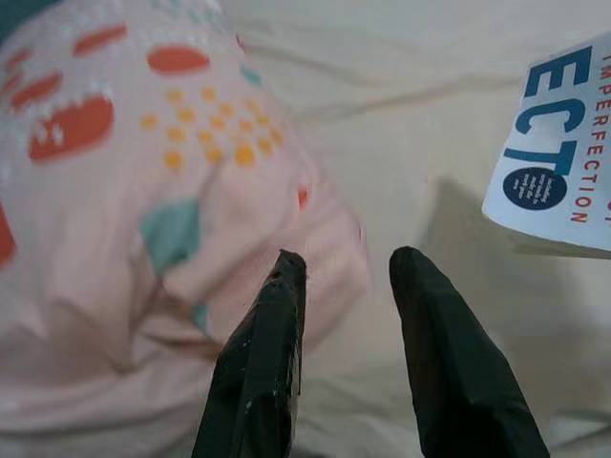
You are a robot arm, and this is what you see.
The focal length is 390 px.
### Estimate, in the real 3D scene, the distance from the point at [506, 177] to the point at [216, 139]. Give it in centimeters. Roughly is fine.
Around 20 centimeters, point to point.

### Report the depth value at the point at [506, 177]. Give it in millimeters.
261 millimeters, roughly.

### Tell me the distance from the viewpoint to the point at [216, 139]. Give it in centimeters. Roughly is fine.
Maybe 28 centimeters.

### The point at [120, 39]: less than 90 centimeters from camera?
Yes

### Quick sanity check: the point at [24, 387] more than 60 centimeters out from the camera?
No

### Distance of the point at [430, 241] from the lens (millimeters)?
I'd say 361 millimeters.

